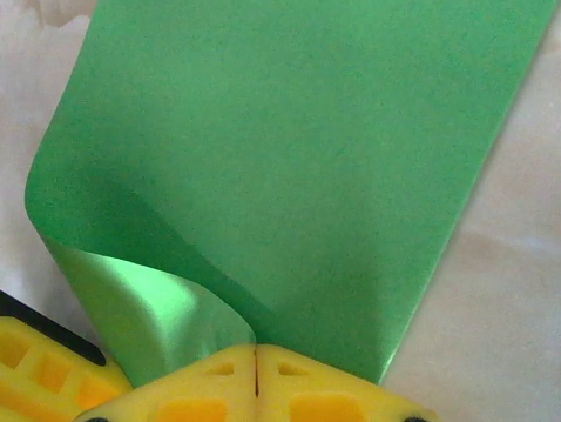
Operator: At what distance from the camera does the paper at x=323, y=120 appear?
Robot: Its depth is about 3.4 inches.
Operator: depth of pixel x=139, y=114
Robot: 4.4 inches or so.
Operator: For this image, determine the depth of pixel x=102, y=357.
Robot: The depth is 4.6 inches.
Operator: What's the depth to pixel x=39, y=4?
Robot: 5.1 inches, roughly.
Operator: Estimate depth: pixel x=488, y=382.
Robot: I'd say 2.9 inches.
Operator: How far away from the viewer does pixel x=376, y=348 sit?
Robot: Approximately 3.3 inches.
